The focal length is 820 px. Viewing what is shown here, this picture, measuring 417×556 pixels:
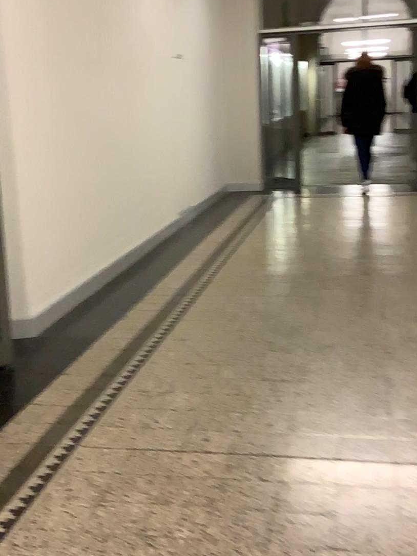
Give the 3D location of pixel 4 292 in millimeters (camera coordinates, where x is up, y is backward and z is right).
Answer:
(-72, -4246, -1059)

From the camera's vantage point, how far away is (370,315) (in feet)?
15.4

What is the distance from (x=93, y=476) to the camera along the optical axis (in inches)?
119

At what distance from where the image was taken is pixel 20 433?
333 cm

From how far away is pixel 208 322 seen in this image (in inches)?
182

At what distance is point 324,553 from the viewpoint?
8.17 feet

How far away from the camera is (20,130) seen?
4392mm

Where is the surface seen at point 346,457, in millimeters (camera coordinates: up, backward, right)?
(-670, -3122, 518)

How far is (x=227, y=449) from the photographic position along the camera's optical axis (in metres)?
3.19

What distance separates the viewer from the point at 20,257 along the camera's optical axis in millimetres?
4365

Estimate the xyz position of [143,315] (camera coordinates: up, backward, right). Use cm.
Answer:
(-22, -479, -38)

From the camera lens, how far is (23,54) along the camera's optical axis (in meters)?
4.39
